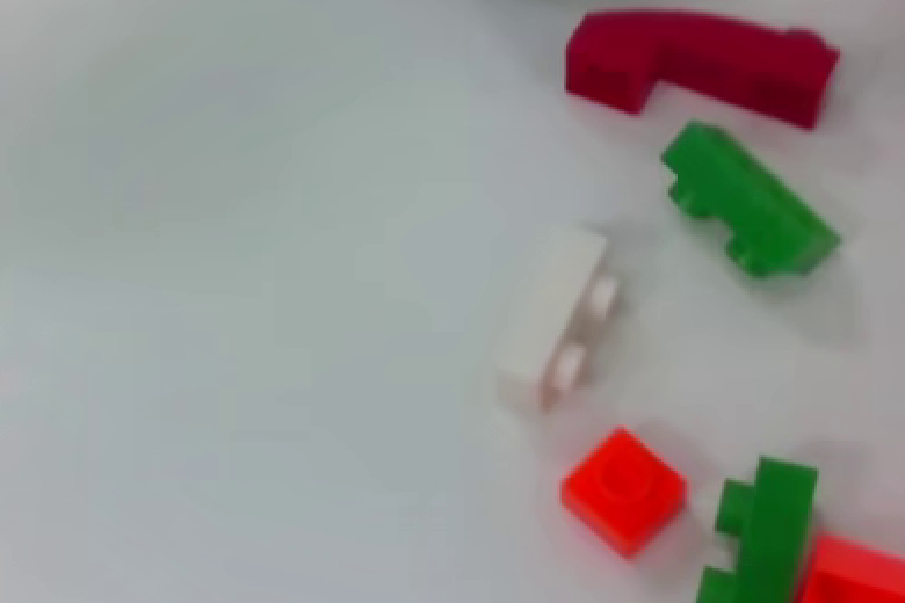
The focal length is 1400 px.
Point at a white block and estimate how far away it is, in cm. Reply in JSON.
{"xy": [565, 309], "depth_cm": 25.6}
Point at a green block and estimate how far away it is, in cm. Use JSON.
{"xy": [725, 182], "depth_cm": 26.0}
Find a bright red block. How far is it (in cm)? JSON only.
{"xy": [620, 488], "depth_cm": 24.6}
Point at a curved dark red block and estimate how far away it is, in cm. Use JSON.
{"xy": [739, 63], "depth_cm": 27.1}
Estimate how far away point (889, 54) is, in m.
0.279
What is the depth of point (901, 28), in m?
0.281
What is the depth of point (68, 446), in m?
0.283
